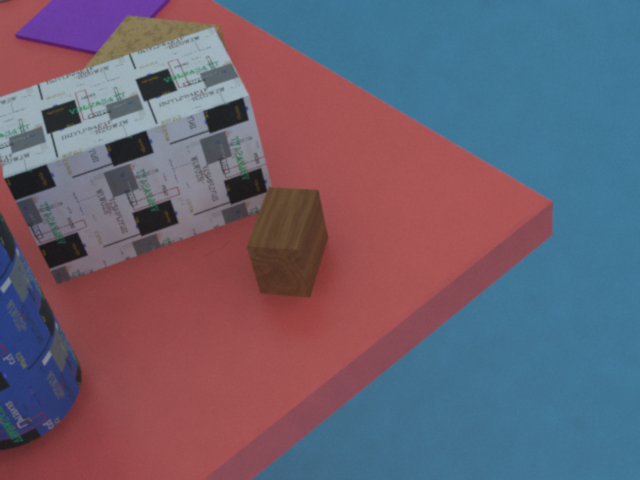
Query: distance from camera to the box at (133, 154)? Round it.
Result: 52 centimeters
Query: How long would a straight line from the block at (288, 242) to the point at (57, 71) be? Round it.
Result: 28 centimeters
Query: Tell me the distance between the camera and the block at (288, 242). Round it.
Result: 50 centimeters
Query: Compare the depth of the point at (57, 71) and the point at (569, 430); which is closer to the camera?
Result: the point at (57, 71)
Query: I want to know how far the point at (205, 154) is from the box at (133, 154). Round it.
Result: 4 centimeters
